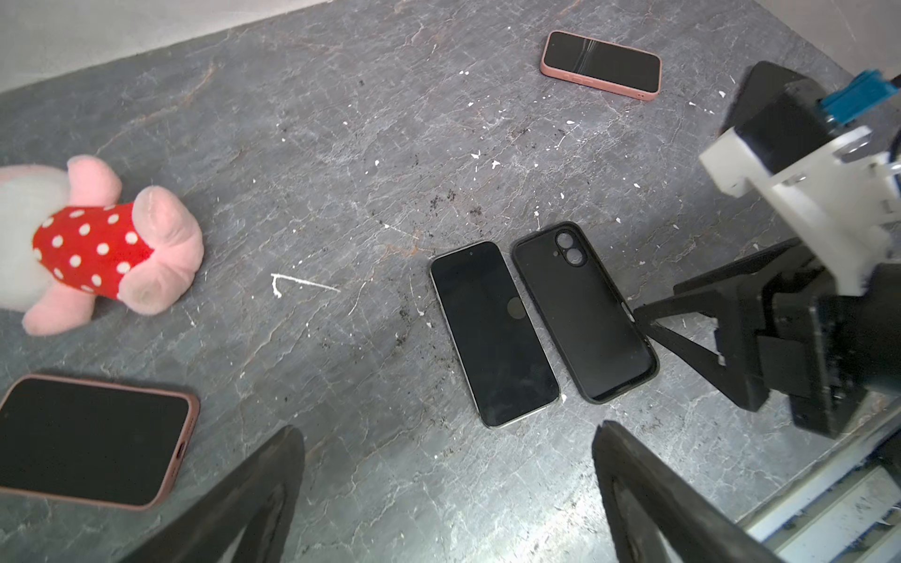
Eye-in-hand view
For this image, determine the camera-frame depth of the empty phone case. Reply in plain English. Along the camera's viewing axis, the empty phone case is 292mm out.
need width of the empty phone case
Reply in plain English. For the empty phone case, the width is 80mm.
